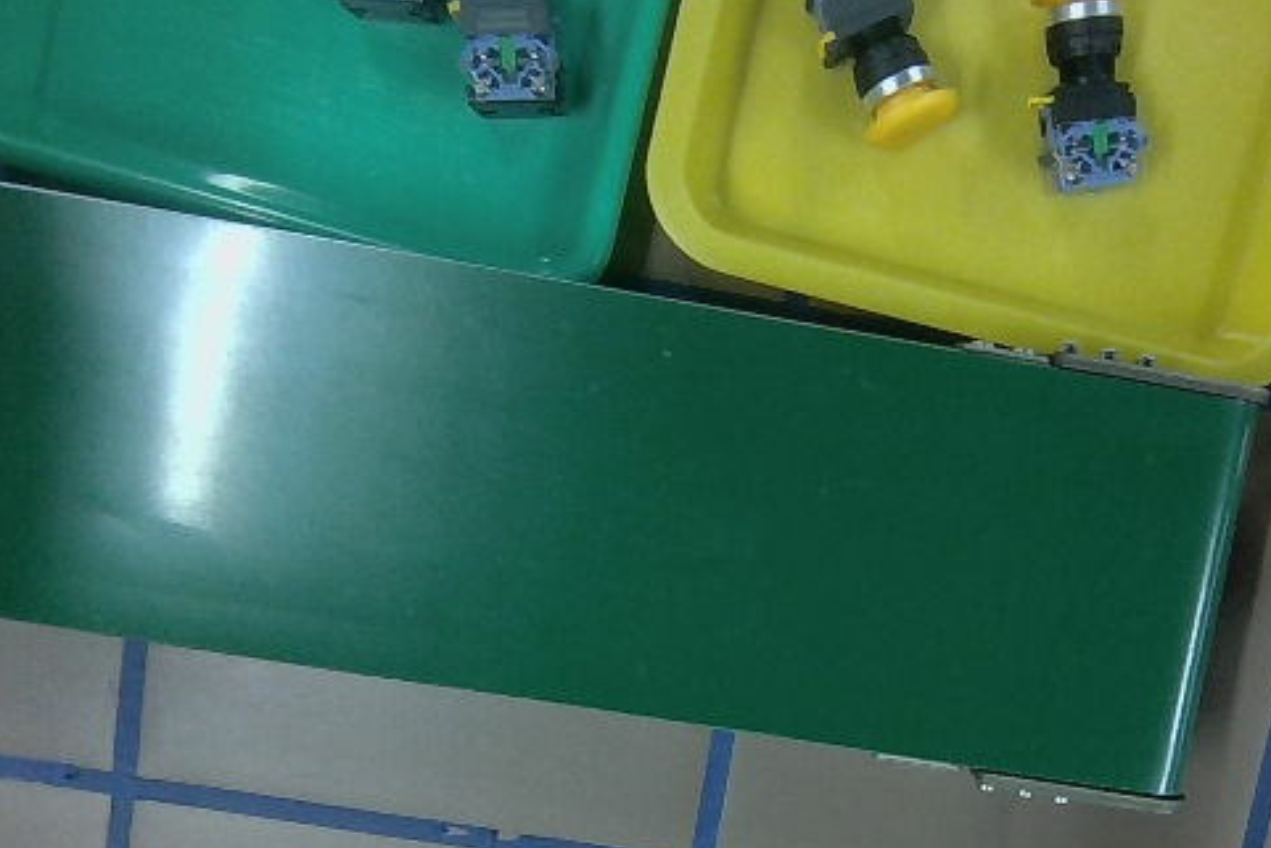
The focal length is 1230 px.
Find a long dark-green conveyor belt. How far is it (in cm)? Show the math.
Pixel: (278, 445)
Edges: (540, 697), (606, 290)
Span in pixels = √((606 - 540)² + (697 - 290)²) = 412 px
True span ≈ 14.6 cm
Distance = focal length × true span / span in pixels = 1230 × 14.6 / 412 = 43.6 cm
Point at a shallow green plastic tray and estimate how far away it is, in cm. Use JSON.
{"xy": [220, 93], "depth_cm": 47.6}
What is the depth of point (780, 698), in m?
0.45
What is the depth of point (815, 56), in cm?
48.4
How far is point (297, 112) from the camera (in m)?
0.48
